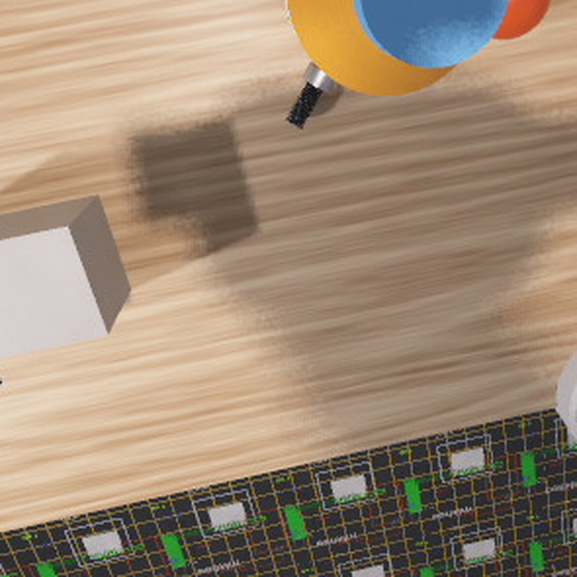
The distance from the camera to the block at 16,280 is 279 mm.
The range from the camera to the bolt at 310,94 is 277 mm.
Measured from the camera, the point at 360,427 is 375 mm away.
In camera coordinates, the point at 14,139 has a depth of 297 mm.
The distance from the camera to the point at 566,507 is 1280 mm.
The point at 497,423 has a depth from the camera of 1181 mm.
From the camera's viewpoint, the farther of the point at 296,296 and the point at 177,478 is the point at 177,478.
